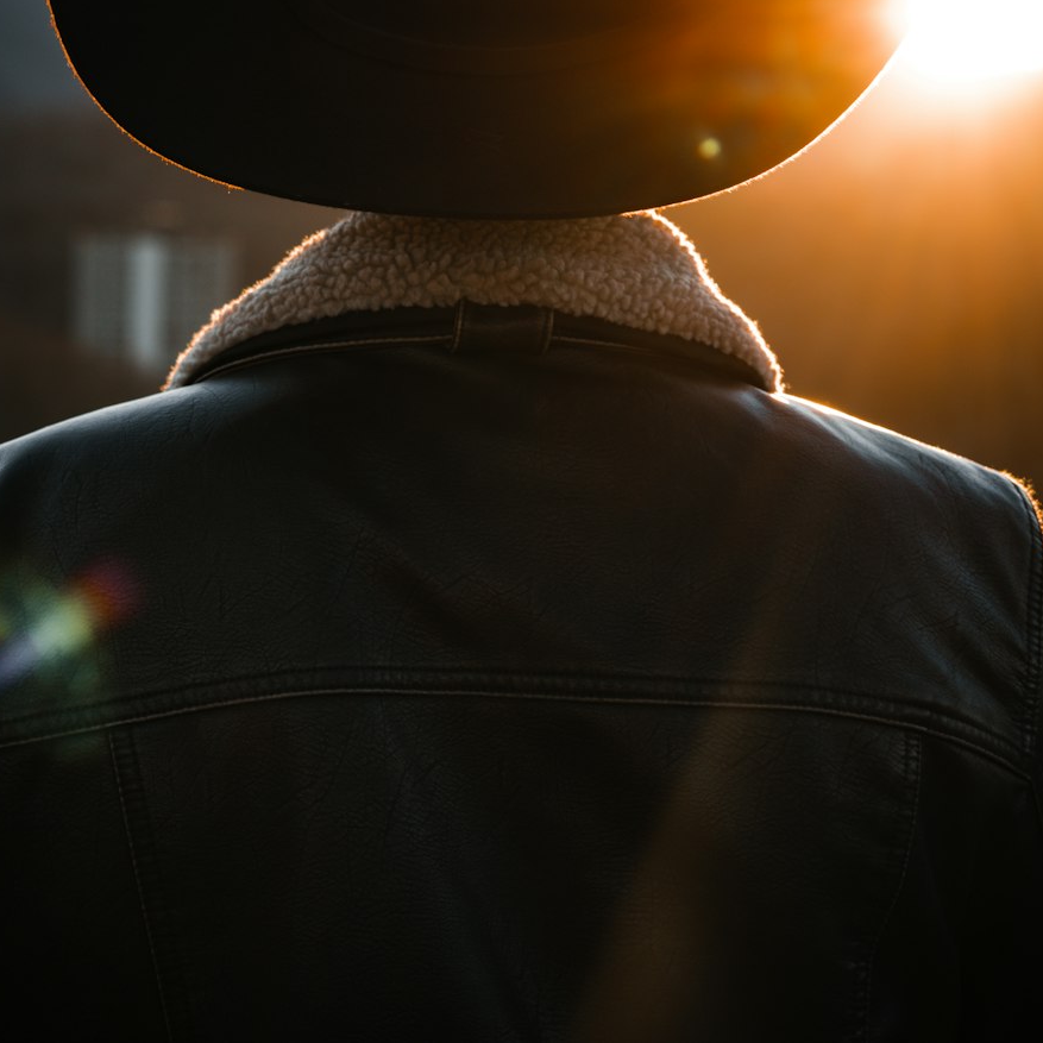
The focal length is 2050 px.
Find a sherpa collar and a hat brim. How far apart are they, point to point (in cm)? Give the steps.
Sherpa collar: pixel (491, 275), depth ≈ 71.8 cm
Hat brim: pixel (451, 125), depth ≈ 72.1 cm
Difference in the image plane ≈ 5.5 cm
Depth difference = 72.1 - 71.8 = 0.3 cm
Distance = √(difference in the image plane² + depth difference²) = √(5.5² + 0.3²) = 5.5 cm
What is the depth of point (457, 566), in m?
0.685
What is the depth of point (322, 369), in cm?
71.7
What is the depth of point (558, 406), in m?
0.712
